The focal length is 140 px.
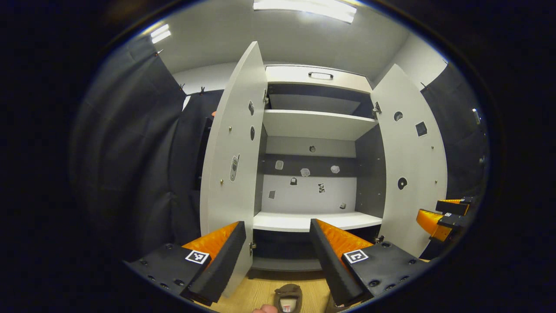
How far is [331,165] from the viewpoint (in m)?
0.748

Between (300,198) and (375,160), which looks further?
(300,198)

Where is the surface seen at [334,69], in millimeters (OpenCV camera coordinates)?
(315, -566, 567)

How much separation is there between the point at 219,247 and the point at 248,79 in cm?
37.7

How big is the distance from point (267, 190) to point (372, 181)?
551 mm

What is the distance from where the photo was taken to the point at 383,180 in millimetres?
437

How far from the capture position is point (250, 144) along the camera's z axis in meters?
0.377

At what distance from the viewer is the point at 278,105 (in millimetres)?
768

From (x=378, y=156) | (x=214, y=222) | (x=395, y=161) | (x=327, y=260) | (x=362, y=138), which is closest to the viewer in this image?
(x=327, y=260)

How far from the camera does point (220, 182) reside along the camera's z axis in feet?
0.675

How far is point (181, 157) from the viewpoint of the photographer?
0.805 m

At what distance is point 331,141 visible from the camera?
0.772m

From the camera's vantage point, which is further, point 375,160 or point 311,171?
point 311,171

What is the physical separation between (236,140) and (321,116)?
1.385ft

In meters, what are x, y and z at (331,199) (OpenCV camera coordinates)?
(0.306, 0.255, 0.712)

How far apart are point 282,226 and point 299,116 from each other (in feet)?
1.633

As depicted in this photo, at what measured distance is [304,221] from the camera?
1.624 feet
